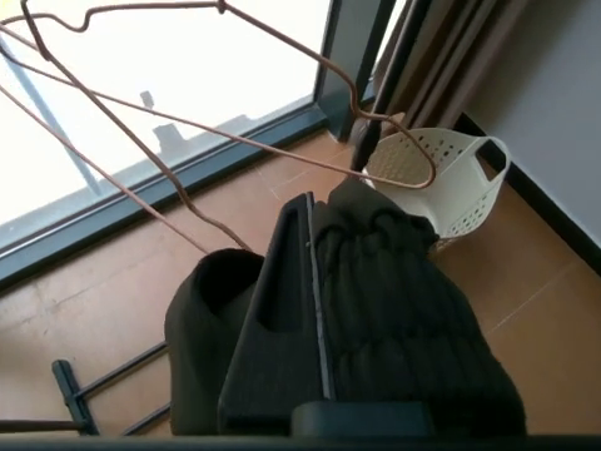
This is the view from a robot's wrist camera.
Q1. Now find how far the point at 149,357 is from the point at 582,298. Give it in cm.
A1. 147 centimetres

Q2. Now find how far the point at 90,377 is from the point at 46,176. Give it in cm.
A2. 60 centimetres

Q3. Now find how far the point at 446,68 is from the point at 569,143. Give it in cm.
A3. 48 centimetres

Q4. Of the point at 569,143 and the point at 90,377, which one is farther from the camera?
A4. The point at 569,143

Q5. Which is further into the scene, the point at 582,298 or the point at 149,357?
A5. The point at 582,298

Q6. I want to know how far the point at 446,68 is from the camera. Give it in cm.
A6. 135 centimetres

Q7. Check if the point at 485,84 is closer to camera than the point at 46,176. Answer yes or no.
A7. No

